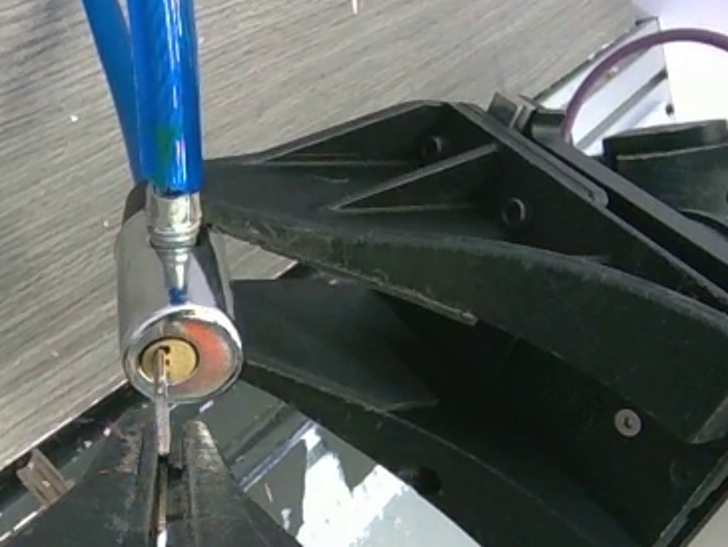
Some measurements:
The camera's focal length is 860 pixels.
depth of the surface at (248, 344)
Somewhere near 7.6 inches.
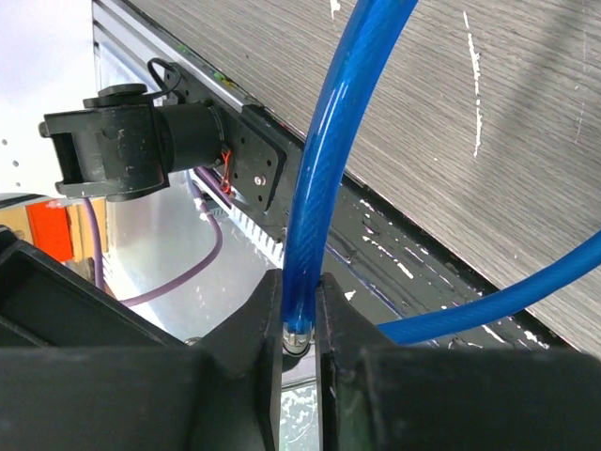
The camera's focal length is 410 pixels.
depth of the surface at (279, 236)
Somewhere near 15.4 inches.
